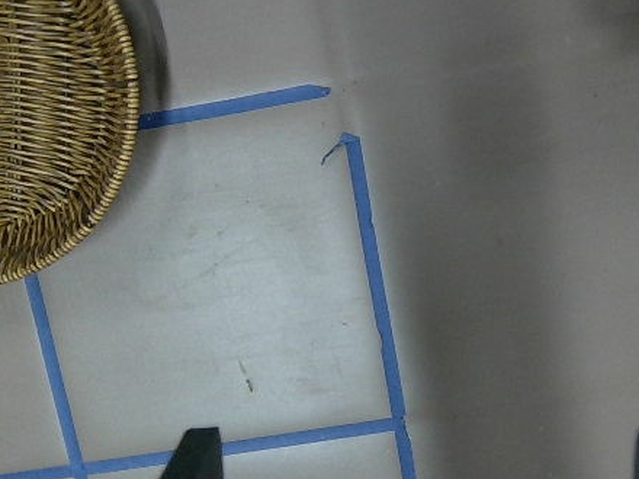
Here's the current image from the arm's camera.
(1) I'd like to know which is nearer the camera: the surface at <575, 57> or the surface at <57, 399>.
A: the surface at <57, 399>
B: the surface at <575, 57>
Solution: B
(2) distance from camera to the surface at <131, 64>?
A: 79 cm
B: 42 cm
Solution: B
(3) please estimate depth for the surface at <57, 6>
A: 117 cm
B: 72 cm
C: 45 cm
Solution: C
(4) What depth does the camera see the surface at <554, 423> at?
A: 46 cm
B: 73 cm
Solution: A
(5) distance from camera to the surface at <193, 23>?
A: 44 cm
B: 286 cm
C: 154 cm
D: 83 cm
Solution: A
